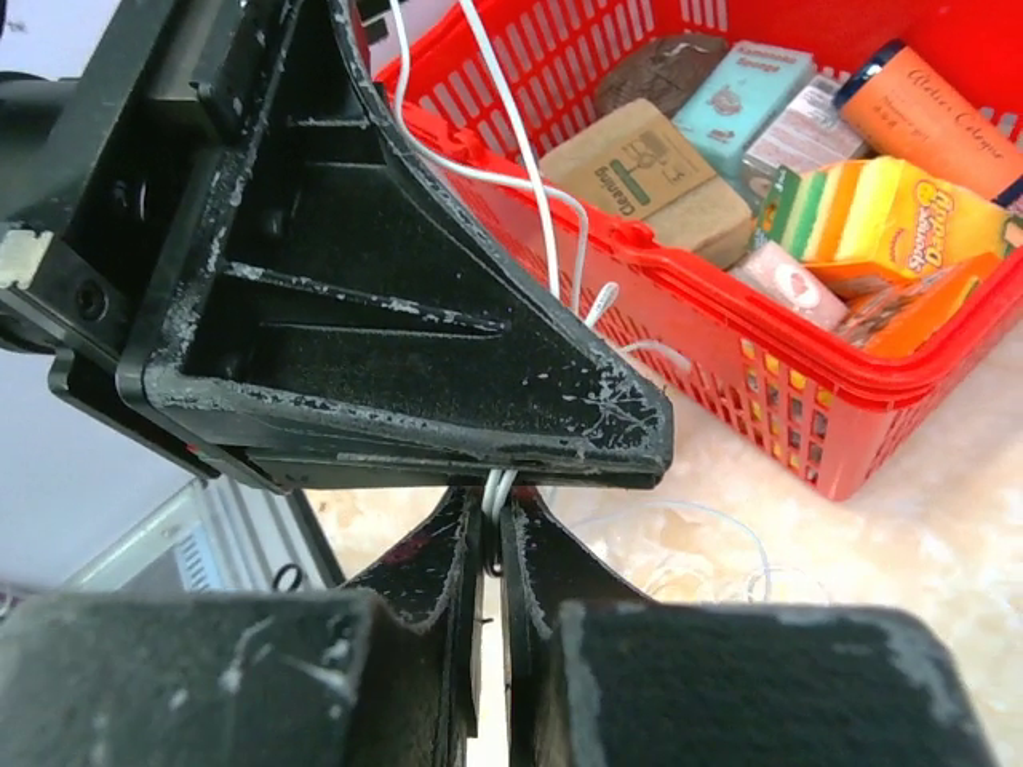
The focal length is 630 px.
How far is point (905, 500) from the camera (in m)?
0.424
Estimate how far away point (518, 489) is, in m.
0.119
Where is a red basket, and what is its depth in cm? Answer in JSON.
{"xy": [847, 392], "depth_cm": 24.3}
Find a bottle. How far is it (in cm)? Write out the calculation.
Location: (903, 107)
Edge pixels: (862, 68), (1010, 207)
Size in pixels = sqrt((1010 - 862)^2 + (207 - 68)^2) = 203 px
Real size ≈ 13.6 cm
Distance = focal length * real size / size in pixels = 630 * 13.6 / 203 = 42.2 cm
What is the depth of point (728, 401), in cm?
43.0
